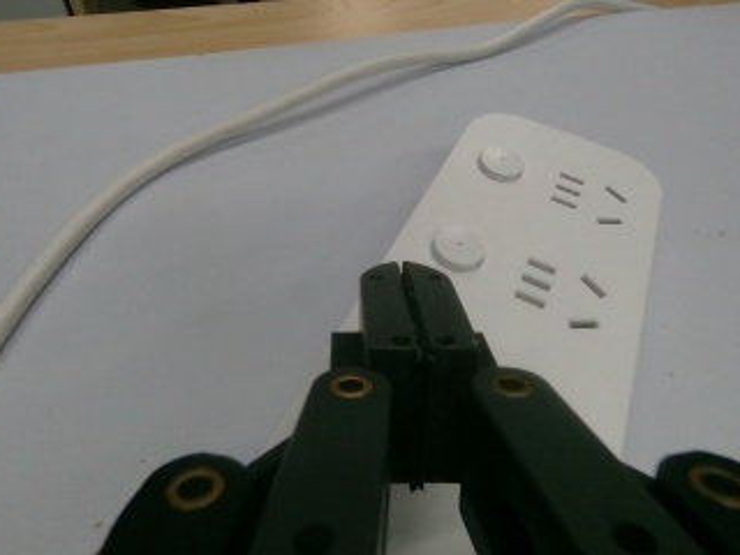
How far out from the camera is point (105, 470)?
4.78 inches

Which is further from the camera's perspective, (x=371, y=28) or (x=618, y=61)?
(x=371, y=28)

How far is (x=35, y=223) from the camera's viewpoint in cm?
16.6

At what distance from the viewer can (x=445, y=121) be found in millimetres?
230

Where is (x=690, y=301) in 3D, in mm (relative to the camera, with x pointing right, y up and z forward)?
(113, -9, 180)

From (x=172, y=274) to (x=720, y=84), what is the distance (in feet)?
0.99

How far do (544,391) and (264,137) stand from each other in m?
0.17

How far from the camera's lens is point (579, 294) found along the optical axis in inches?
5.29

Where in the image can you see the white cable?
[91,218]

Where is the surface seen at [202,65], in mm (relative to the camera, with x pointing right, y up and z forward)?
(-80, 101, 236)

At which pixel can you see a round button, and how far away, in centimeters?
[459,246], 13.8 centimeters

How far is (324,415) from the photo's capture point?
2.56 inches

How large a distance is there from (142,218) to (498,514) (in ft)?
0.50

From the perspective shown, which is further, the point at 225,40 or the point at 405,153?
the point at 225,40

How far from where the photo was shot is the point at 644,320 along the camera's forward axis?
0.17m

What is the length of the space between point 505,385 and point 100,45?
11.80 inches

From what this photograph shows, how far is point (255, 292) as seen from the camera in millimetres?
160

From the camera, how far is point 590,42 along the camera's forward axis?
294mm

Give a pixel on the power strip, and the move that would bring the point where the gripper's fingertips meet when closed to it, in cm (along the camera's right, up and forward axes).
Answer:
[553,267], offset (4.5, 1.0, 2.6)

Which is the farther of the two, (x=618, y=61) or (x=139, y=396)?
(x=618, y=61)
